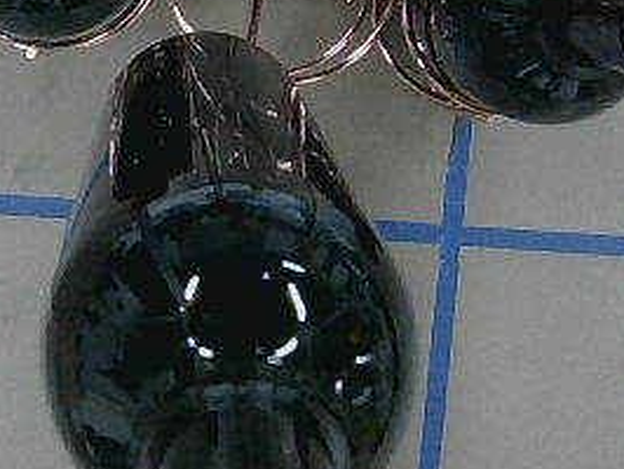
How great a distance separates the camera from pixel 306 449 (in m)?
0.159

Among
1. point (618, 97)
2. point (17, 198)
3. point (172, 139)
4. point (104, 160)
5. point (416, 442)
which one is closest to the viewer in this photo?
point (172, 139)

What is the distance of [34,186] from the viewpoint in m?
0.498

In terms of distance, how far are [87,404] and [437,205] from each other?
34.9 cm

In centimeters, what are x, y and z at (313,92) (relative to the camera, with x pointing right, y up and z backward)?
(0.1, 6.6, -50.8)

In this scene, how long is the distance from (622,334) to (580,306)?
2.5cm

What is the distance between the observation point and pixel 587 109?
357 mm

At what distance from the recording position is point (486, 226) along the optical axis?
0.530 m

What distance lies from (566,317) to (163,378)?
39.1cm

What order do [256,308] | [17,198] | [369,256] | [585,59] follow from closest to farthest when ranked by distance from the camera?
[256,308] → [369,256] → [585,59] → [17,198]

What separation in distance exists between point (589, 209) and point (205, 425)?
1.320ft

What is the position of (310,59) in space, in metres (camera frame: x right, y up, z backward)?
(0.000, 0.081, -0.504)

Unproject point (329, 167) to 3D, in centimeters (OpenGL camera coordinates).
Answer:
(0.4, 1.5, -23.8)

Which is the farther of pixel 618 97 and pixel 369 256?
pixel 618 97

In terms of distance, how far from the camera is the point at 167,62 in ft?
1.010

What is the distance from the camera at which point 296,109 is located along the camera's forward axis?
27.1 centimetres

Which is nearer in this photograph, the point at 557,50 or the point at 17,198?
the point at 557,50

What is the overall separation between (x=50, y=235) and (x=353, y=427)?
0.344m

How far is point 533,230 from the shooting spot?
0.534m

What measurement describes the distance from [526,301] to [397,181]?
85 millimetres

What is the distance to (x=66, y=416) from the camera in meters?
0.200

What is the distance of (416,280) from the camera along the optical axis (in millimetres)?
530

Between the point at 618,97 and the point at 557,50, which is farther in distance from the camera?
the point at 618,97
